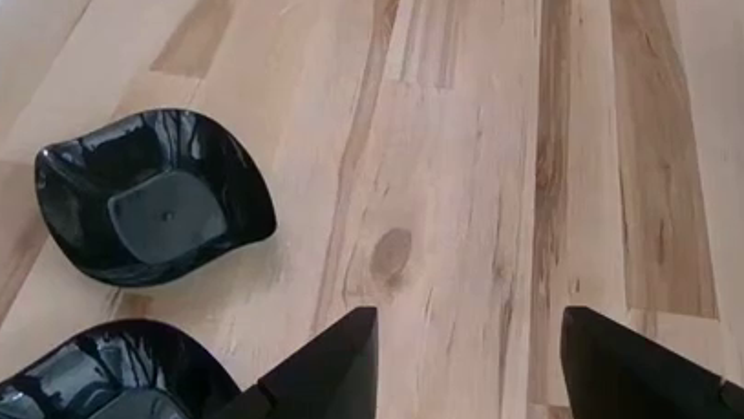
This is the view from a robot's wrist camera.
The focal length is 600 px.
Does the glossy black leaf-shaped mini plate seen at [152, 193] fit in 200 mm of space side to side? True or false?
True
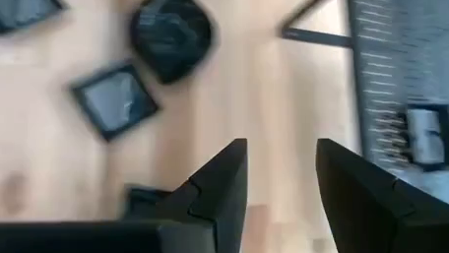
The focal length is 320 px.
Does the square mini plate seen at [115, 100] fit in 40 mm of space side to side? True or false?
False
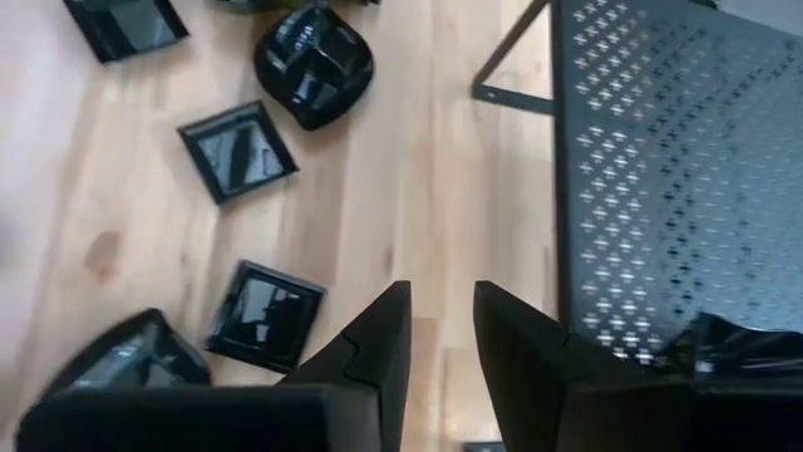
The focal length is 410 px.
Does the small square plate seen at [269, 309] fit in 30 mm of space side to side? True or false?
False
